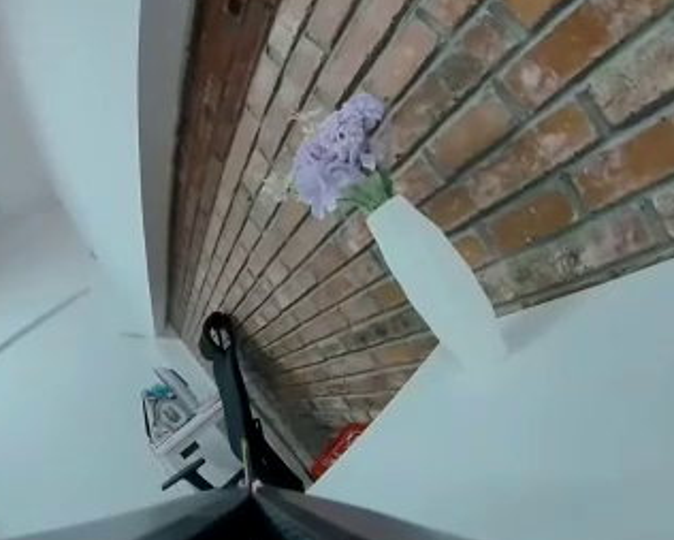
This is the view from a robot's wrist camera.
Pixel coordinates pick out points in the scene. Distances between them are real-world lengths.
distance the spot at (485,231) to the spot at (359,184): 20.0 centimeters
the spot at (359,184) depth (from camera): 34.0 centimeters
distance camera to the spot at (519,255): 41.8 centimeters
